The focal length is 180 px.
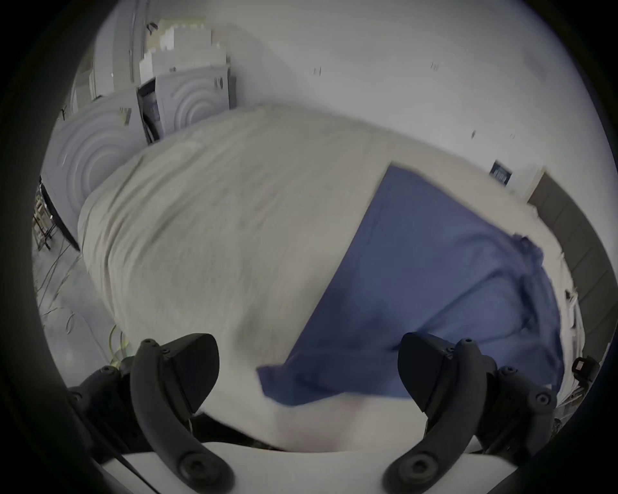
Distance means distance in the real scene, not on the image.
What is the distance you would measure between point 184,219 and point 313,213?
0.644ft

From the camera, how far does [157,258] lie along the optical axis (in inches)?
7.44

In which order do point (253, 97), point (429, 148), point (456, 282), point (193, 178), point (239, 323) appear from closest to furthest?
1. point (239, 323)
2. point (456, 282)
3. point (193, 178)
4. point (429, 148)
5. point (253, 97)

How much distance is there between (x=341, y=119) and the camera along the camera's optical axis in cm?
72.0

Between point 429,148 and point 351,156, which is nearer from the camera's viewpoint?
point 351,156

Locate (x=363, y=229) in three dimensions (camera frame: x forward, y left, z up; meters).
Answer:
(0.245, -0.074, 0.025)

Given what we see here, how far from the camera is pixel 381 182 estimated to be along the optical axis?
1.083ft

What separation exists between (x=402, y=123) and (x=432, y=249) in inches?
38.48

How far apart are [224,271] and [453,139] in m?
1.259

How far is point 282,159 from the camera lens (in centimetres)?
35.6

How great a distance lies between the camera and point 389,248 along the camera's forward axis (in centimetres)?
22.8

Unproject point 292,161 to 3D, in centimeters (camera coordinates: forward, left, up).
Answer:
(35.1, 3.6, 17.9)

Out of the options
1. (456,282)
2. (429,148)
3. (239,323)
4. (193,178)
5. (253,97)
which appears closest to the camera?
(239,323)

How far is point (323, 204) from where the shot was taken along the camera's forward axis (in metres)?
0.270

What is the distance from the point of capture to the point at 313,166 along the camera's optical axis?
344 mm

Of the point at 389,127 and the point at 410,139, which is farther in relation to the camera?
the point at 389,127

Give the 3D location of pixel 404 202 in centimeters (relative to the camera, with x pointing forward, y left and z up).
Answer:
(29.8, -17.3, 8.2)

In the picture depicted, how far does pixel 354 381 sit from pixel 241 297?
13.5cm

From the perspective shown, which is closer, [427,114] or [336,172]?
[336,172]

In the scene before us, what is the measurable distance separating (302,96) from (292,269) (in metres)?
1.191

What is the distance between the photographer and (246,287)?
180 millimetres

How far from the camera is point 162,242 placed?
0.204m

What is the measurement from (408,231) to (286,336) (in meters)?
0.225
